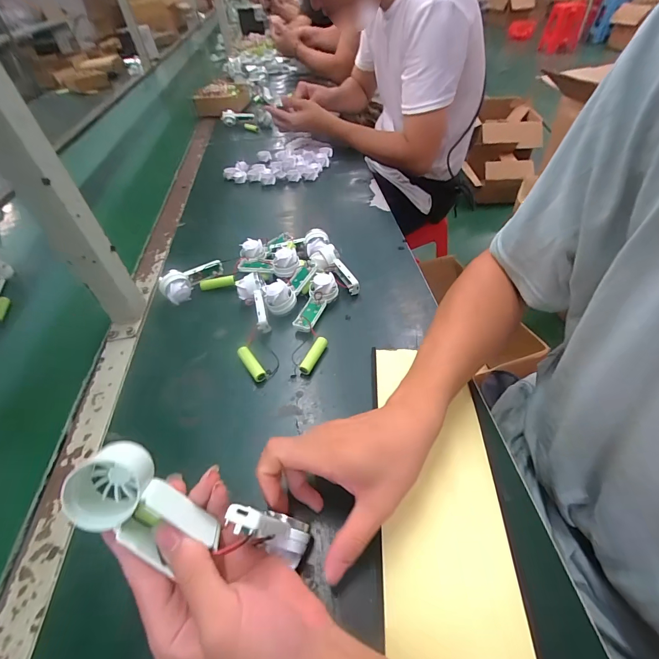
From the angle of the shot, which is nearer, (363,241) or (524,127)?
(363,241)

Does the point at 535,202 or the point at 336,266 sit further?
the point at 336,266

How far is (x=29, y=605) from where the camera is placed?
0.903ft

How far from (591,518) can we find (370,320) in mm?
294

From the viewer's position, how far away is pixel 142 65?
1.521 meters

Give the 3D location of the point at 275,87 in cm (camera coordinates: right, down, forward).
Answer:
(-19.4, -87.0, 126.3)

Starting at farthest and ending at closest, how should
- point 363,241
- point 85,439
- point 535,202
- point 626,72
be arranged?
point 363,241
point 85,439
point 535,202
point 626,72

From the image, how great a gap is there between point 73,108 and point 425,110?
1393 mm

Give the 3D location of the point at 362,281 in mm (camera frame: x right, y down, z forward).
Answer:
(49, -71, 519)

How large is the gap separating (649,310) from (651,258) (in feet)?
0.104

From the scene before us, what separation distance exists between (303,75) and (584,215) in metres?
1.417

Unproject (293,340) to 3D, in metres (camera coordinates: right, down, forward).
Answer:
(-0.046, 0.014, 0.452)

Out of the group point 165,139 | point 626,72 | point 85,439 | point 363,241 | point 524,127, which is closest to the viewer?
point 626,72

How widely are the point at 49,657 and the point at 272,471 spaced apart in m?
0.209

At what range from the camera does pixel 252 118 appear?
0.989 metres

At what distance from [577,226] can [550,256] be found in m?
0.042

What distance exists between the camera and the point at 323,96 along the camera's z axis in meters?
0.903

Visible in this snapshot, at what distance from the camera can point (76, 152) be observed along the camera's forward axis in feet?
3.512

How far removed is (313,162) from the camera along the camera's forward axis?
2.529 ft

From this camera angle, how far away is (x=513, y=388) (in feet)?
1.557

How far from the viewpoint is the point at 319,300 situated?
0.473 metres

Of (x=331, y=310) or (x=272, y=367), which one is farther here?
(x=331, y=310)

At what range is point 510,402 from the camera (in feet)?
1.529
